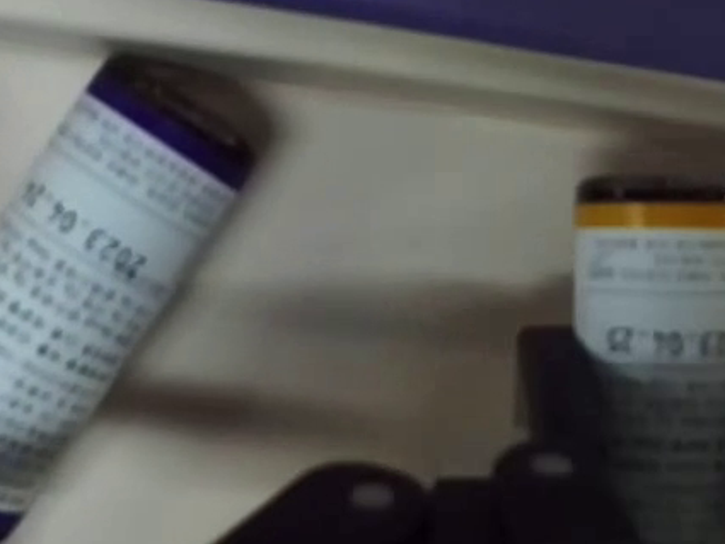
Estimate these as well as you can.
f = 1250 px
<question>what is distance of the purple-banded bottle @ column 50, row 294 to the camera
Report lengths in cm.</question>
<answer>15.6</answer>
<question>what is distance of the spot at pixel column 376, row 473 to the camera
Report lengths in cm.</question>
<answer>12.3</answer>
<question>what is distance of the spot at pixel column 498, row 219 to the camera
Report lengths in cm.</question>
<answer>18.8</answer>
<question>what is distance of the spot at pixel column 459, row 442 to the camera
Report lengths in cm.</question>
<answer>19.2</answer>
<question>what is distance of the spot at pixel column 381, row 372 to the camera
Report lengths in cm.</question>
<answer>18.8</answer>
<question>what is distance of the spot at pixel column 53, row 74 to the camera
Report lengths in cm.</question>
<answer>17.2</answer>
